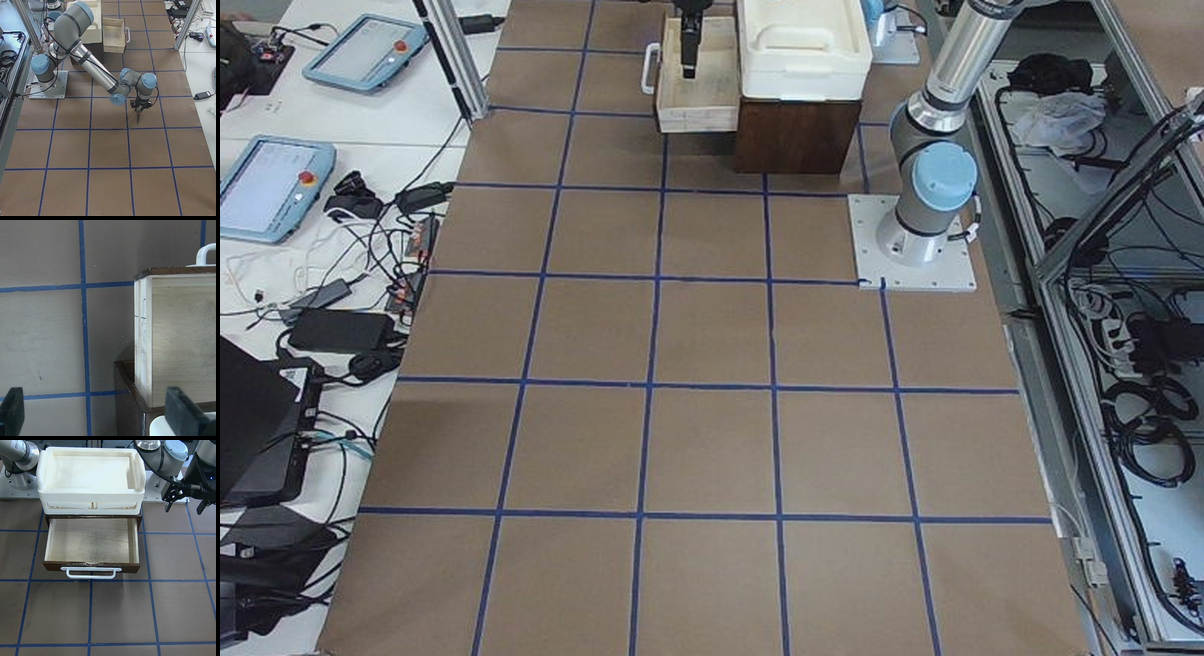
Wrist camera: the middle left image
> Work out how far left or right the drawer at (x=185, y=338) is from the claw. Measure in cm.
Right: 15.6cm
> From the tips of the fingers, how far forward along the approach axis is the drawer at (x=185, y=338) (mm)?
225mm
